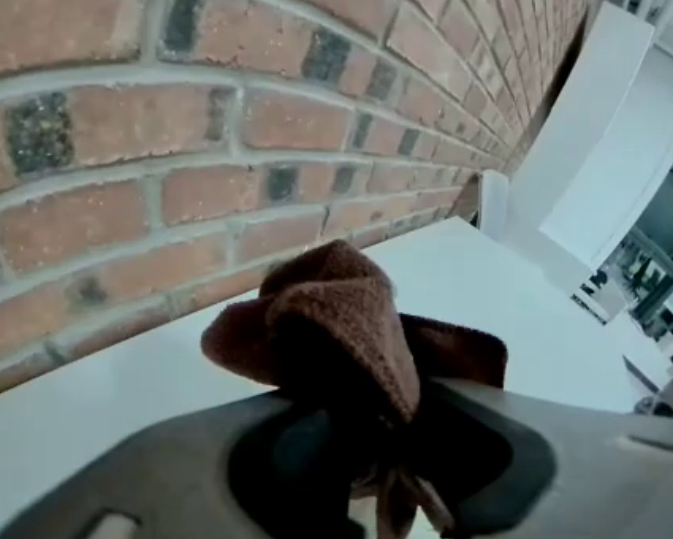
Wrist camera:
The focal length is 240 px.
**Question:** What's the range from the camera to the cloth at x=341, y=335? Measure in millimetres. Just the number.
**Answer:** 67

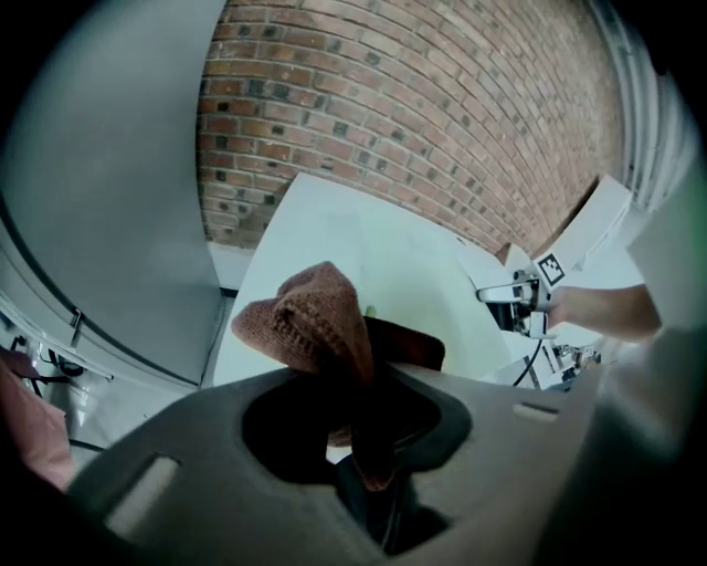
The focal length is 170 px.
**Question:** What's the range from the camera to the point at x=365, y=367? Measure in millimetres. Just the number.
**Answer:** 71

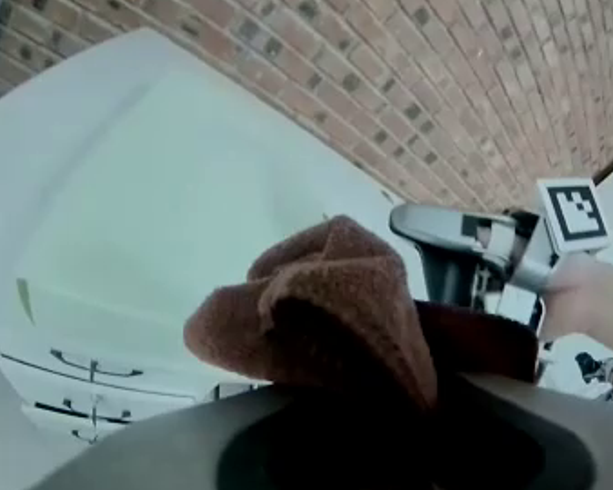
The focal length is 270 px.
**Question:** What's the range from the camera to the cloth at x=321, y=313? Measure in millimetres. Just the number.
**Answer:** 75

